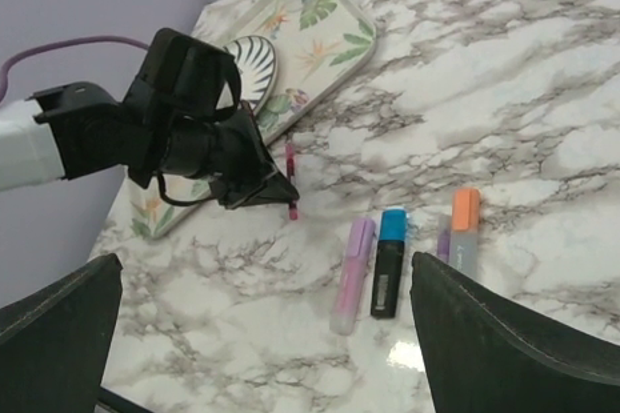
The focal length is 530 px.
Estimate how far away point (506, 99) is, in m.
0.514
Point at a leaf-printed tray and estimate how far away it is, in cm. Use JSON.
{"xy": [324, 37], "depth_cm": 73.3}
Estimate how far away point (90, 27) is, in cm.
88.8
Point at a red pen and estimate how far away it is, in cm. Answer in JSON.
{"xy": [288, 144], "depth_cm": 67.6}
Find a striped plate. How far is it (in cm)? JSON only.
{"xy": [252, 51], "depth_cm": 80.2}
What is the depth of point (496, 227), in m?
0.458
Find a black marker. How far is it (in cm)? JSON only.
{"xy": [392, 229], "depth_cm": 50.3}
